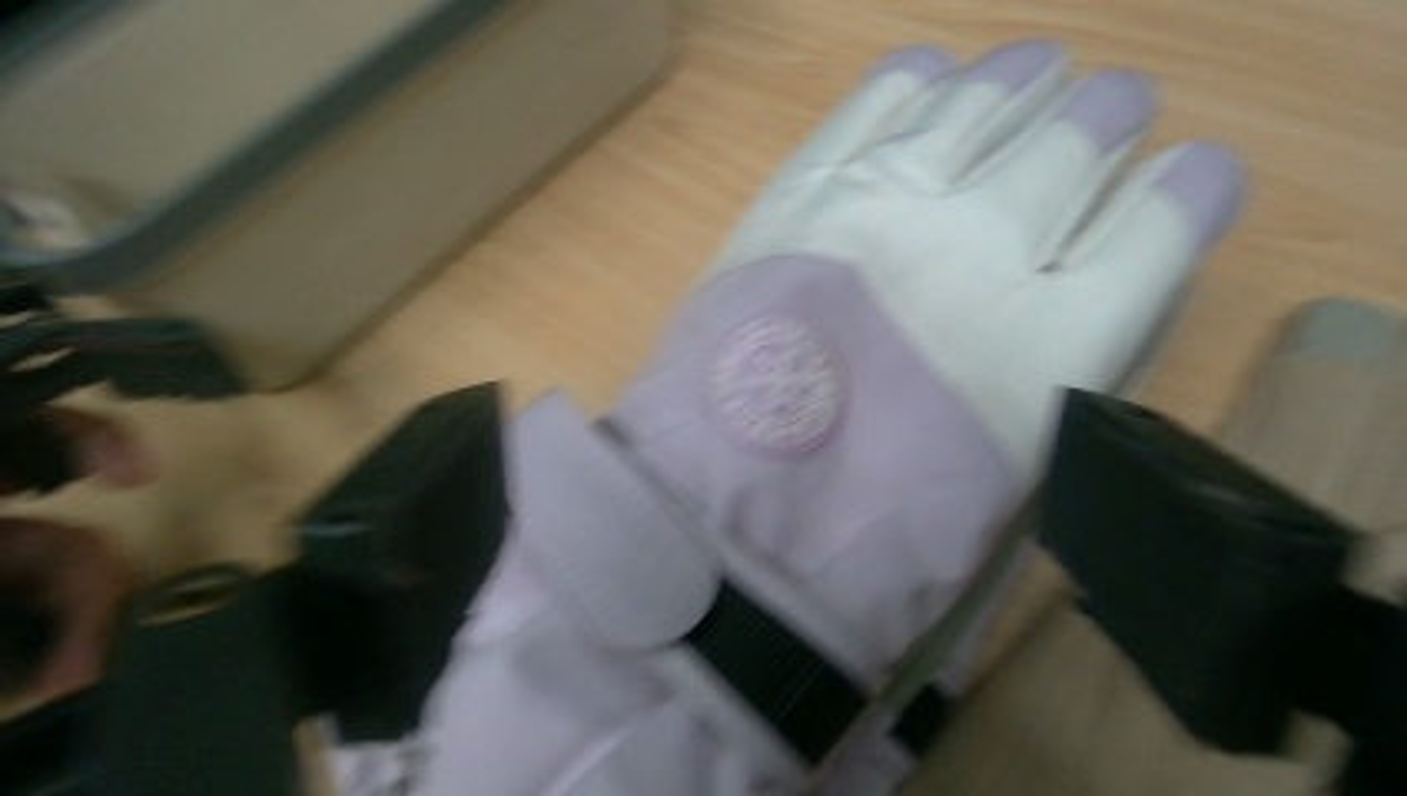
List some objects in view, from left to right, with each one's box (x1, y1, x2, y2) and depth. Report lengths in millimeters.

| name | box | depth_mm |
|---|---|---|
| gray plastic bin | [0, 0, 670, 388] | 225 |
| white and lavender glove | [421, 43, 1241, 796] | 147 |

